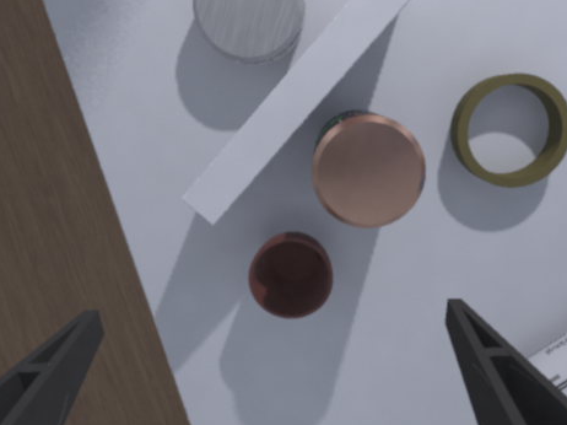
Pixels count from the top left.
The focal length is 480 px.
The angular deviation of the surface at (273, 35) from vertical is 90 deg.
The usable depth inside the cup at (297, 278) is 4.8cm.
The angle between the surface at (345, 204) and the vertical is 90 deg.
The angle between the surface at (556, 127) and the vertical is 1 deg.
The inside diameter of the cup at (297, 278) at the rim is 6.2cm.
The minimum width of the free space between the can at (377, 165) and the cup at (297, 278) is 3.9cm.
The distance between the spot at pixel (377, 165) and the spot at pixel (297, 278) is 17.0cm.
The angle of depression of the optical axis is 75 deg.
